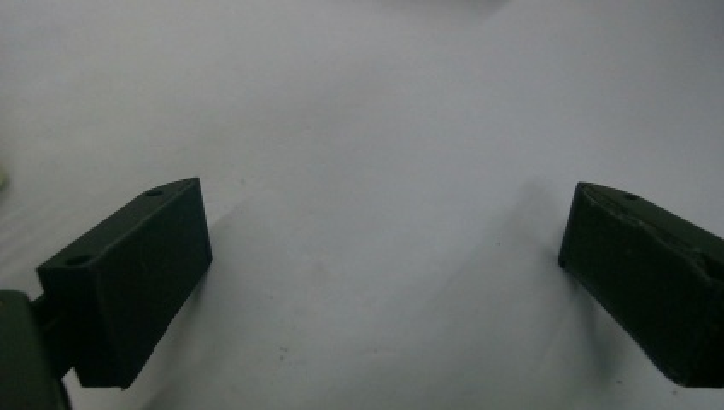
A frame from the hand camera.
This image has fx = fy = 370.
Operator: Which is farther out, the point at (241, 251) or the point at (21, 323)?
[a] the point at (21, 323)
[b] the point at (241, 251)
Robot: [b] the point at (241, 251)
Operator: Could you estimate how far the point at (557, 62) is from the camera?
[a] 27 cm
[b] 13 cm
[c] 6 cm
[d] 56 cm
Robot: [b] 13 cm
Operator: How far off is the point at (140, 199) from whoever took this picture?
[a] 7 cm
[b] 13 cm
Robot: [a] 7 cm
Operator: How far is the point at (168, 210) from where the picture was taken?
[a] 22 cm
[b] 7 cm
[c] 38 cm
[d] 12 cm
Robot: [b] 7 cm
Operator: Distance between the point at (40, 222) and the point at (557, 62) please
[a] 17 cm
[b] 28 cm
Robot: [a] 17 cm
